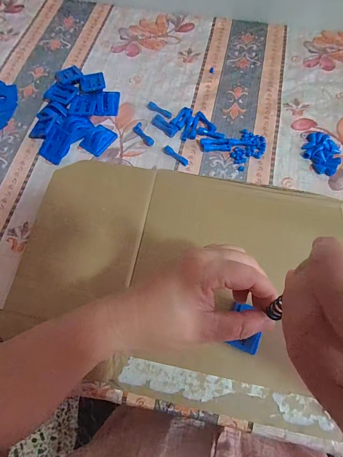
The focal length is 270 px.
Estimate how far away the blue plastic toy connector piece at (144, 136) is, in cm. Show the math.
Edges: (135, 125), (151, 146)
Physical size ≈ 3.7 cm
Size in pixels = √((151 − 135)² + (146 − 125)²) = 26 px
Distance = focal length × physical size ÷ size in pixels = 270 × 3.7 ÷ 26 = 38.4 cm
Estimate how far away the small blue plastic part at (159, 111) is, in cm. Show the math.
Edges: (147, 104), (171, 116)
Physical size ≈ 3.8 cm
Size in pixels = √((171 − 147)² + (116 − 104)²) = 27 px
Distance = focal length × physical size ÷ size in pixels = 270 × 3.8 ÷ 27 = 38.0 cm
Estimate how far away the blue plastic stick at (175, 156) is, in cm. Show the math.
Edges: (163, 147), (188, 164)
Physical size ≈ 3.9 cm
Size in pixels = √((188 − 163)² + (164 − 147)²) = 30 px
Distance = focal length × physical size ÷ size in pixels = 270 × 3.9 ÷ 30 = 35.1 cm
